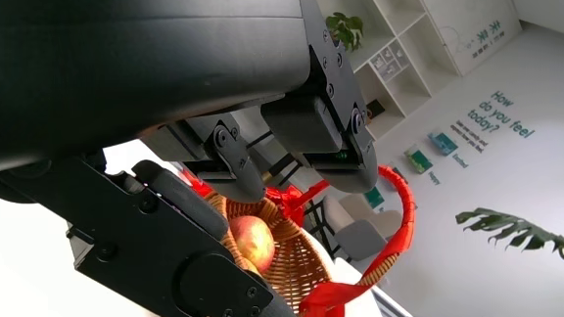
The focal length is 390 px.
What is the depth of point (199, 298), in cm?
9.5
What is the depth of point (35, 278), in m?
0.247
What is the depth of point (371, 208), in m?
3.617
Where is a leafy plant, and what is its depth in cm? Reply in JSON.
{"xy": [345, 29], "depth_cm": 369.6}
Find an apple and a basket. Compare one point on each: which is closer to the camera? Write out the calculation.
Apple: at (252, 233), depth: about 36.5 cm
Basket: at (297, 274), depth: about 44.7 cm
Compare the depths: 36.5 < 44.7
Answer: apple
